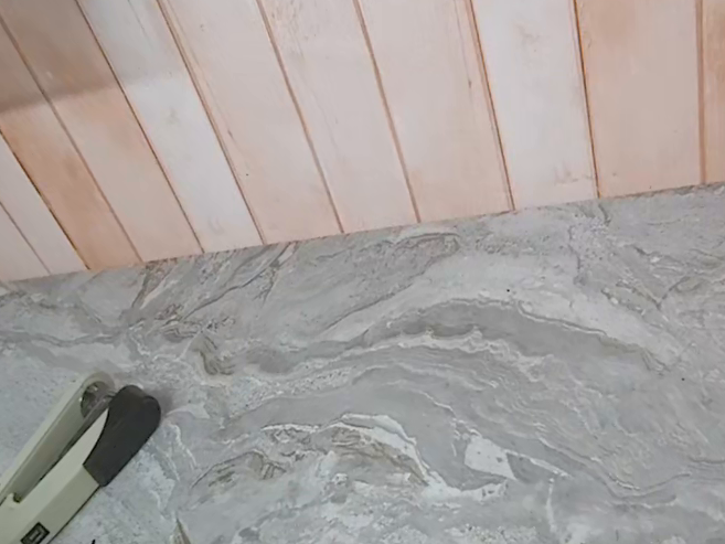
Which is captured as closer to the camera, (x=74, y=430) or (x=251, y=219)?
(x=74, y=430)

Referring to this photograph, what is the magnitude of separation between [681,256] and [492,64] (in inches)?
6.98

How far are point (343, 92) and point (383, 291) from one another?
0.466ft

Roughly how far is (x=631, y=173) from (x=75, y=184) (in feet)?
1.565

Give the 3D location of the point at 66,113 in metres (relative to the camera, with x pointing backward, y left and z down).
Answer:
(-0.651, 0.246, -0.119)

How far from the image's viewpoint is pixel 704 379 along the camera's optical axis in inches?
15.34

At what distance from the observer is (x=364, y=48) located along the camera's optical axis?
546 millimetres

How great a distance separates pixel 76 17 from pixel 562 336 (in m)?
0.425

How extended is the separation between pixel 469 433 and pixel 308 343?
0.155 m

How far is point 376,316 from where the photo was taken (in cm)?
52.6

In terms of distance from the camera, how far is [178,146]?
0.637 meters

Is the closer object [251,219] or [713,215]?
[713,215]

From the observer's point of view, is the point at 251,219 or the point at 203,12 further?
the point at 251,219

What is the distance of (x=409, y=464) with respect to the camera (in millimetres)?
416

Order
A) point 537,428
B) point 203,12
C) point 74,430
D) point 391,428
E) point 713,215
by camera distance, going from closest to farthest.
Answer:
point 537,428
point 391,428
point 713,215
point 74,430
point 203,12

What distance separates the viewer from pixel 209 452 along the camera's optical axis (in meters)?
0.482

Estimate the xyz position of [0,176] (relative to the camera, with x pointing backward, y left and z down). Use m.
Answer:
(-0.711, 0.330, -0.077)

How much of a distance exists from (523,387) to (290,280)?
0.233 m

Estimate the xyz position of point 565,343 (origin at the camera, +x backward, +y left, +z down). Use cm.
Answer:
(-44.5, -12.4, 4.3)

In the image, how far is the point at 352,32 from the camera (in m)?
0.541

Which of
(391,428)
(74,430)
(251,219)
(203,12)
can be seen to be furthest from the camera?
(251,219)

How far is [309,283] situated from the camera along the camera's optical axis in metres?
0.586

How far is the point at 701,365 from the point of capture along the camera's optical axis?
1.303ft
